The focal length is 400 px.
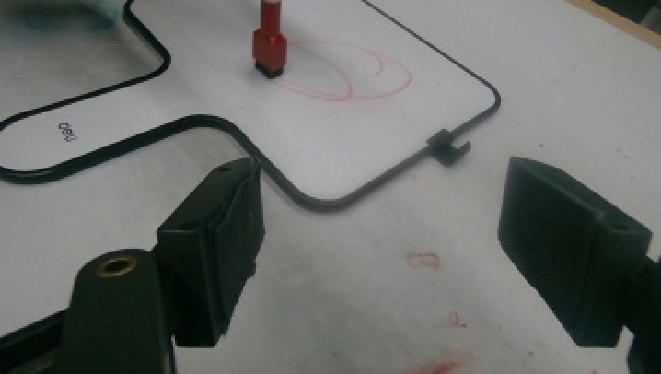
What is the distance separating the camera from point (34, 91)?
19.9 centimetres

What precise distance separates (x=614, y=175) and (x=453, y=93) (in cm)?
10.4

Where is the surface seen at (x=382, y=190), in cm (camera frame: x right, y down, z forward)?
(2.5, 0.2, 19.0)

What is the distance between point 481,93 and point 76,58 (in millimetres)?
235

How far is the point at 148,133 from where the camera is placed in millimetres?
187

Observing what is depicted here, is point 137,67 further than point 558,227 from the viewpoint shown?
Yes

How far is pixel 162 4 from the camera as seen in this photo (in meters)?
0.257

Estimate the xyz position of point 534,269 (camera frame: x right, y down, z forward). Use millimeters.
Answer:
(47, 19, 90)

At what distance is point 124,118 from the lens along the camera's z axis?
7.49 inches

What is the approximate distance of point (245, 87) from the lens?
8.53 inches

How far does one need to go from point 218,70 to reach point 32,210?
110 millimetres

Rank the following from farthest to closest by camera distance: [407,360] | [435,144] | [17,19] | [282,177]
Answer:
1. [17,19]
2. [435,144]
3. [282,177]
4. [407,360]

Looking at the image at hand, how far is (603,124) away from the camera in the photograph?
9.95 inches

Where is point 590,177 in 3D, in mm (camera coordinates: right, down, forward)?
(147, -5, 218)

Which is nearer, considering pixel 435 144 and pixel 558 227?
pixel 558 227

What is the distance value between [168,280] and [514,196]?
3.16 inches

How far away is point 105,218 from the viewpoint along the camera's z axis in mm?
161

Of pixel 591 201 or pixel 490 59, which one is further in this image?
pixel 490 59

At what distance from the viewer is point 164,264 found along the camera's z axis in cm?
7.2

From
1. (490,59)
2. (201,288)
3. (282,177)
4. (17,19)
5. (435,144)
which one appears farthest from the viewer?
(490,59)

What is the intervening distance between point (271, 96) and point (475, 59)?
15.7cm

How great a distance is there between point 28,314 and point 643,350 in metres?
0.167

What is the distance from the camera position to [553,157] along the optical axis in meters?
0.224
